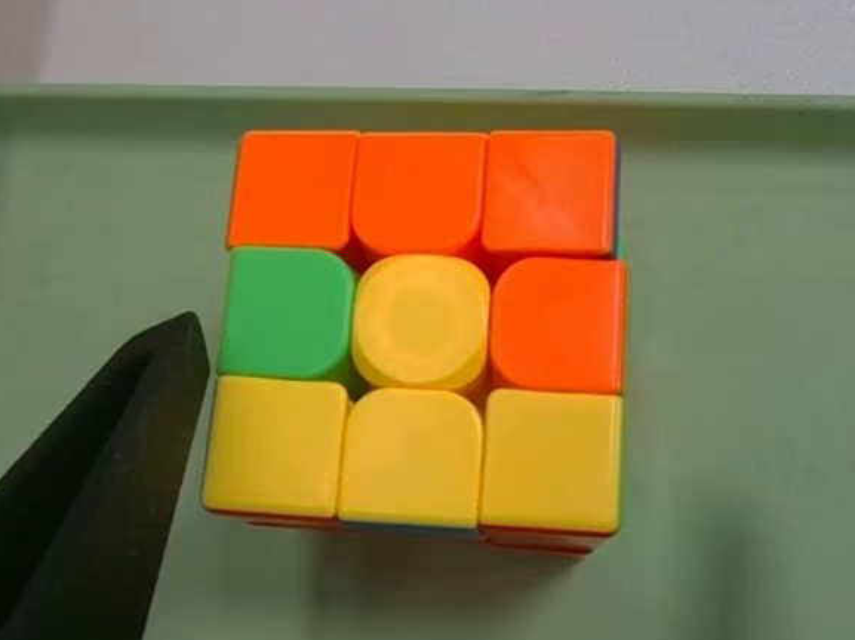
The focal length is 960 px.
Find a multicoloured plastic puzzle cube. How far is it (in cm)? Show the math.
Pixel: (417, 322)
Edges: (223, 330), (624, 343)
Apparent size = √((624 − 223)² + (343 − 330)²) = 401 px
Actual size ≈ 5.4 cm
Distance = focal length × actual size / apparent size = 960 × 5.4 / 401 = 12.9 cm
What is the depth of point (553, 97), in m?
0.19
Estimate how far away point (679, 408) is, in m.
0.18
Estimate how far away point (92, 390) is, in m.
0.10
